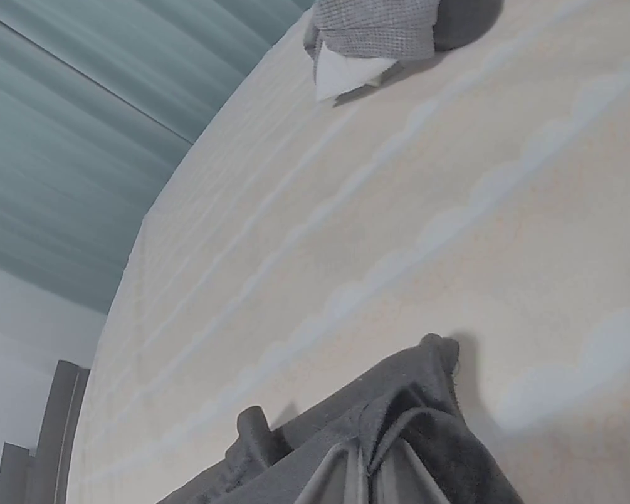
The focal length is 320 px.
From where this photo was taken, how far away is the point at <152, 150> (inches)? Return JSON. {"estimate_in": 59.4}
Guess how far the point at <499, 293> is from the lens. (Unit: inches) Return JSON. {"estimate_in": 3.9}
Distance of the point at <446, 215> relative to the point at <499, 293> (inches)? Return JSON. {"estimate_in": 1.7}
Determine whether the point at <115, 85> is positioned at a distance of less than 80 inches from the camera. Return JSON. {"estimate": true}
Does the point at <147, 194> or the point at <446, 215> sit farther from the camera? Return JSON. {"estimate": "point at <147, 194>"}
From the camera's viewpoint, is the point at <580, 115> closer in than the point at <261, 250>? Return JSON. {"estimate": true}
